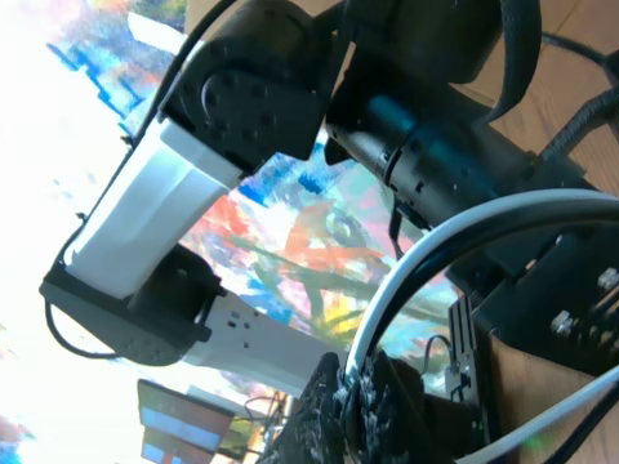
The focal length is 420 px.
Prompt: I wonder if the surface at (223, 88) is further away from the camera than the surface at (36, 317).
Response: No.

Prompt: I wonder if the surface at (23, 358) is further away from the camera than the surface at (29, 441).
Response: No.

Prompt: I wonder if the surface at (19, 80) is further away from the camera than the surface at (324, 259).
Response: No.

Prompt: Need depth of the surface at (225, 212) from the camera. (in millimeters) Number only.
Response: 1111

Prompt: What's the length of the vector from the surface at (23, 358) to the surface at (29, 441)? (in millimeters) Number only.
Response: 850

